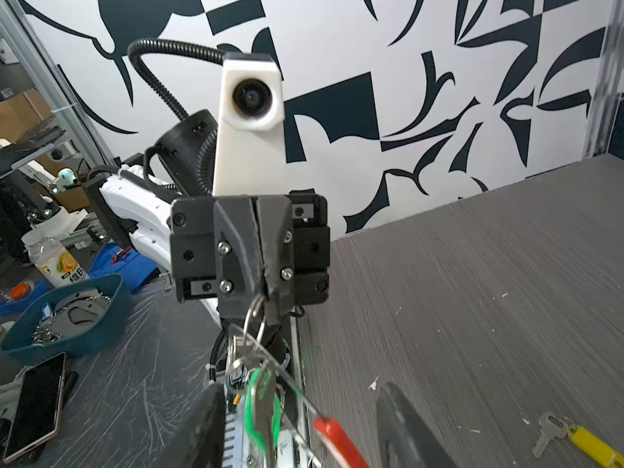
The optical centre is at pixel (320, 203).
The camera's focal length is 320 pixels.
Q: Report the vector from the camera to the yellow key tag as three numbers in mm, with axes x right, y down, z forward.
A: (301, 225, 347)
Q: Can you work out the 3D position of the small silver key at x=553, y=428 relative to the camera? Please use x right, y down, z forward and give the numbers in mm.
A: (282, 225, 363)
